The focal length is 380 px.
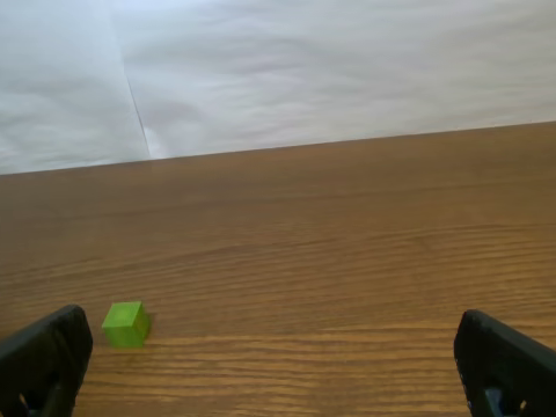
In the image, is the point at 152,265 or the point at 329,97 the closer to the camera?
the point at 152,265

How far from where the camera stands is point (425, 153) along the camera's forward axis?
1.870ft

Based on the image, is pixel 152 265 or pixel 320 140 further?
pixel 320 140

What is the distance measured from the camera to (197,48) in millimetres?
563

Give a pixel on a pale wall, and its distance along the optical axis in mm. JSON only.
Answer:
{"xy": [366, 70], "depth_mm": 581}

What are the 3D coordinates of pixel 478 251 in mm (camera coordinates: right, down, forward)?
(197, 43, 373)

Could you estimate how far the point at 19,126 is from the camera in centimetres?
62.9

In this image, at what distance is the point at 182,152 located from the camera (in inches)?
25.69

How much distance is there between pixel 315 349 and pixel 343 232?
159 millimetres

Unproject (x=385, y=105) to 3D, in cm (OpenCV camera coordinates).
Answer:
(17.1, -16.4, 61.1)

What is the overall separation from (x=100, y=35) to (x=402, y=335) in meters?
0.567

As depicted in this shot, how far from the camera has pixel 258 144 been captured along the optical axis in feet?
2.116

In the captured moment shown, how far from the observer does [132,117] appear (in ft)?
2.033

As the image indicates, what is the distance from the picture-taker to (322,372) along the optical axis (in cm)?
27.9

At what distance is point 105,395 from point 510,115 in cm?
67.5

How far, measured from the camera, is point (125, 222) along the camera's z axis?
49.0 cm

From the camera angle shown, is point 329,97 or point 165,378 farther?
point 329,97
